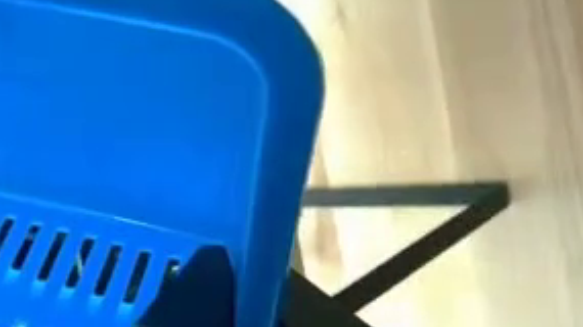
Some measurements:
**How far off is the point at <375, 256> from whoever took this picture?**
Roughly 40.2 centimeters

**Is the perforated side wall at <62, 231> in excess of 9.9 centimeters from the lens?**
Yes

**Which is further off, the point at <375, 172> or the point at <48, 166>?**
The point at <375, 172>

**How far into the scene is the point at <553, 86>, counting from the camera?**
Roughly 31.1 centimeters

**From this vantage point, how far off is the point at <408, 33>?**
Roughly 35.5 centimeters

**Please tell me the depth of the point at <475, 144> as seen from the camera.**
Roughly 34.3 centimeters

